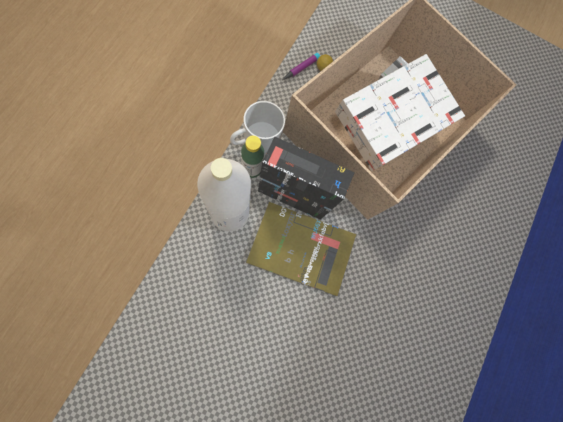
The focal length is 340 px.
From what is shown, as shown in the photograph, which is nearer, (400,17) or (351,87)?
(400,17)

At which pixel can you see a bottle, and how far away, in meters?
(252, 156), 0.701 meters

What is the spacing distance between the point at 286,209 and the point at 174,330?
1.177ft

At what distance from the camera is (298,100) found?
2.255 feet

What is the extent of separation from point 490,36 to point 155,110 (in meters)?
1.34

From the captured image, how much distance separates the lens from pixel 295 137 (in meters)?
0.82

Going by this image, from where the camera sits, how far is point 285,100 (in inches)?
34.36

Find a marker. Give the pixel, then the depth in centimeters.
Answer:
(302,66), 88.0 centimeters

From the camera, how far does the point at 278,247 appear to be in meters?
0.78

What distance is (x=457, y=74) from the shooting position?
83.7cm

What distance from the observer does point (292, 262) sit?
0.77 meters

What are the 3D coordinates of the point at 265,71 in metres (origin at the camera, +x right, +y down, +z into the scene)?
(-0.079, -0.696, 1.711)

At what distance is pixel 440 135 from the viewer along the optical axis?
0.90 meters

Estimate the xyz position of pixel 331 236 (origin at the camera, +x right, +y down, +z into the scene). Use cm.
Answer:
(11.7, 6.0, 79.6)

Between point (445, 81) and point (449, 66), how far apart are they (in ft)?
0.15

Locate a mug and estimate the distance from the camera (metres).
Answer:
(261, 124), 0.848 metres

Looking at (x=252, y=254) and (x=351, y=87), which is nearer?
(x=252, y=254)

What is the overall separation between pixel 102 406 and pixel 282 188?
567 mm

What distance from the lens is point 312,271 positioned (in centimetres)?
77.4

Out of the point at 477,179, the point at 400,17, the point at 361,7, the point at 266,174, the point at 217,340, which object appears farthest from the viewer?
the point at 361,7
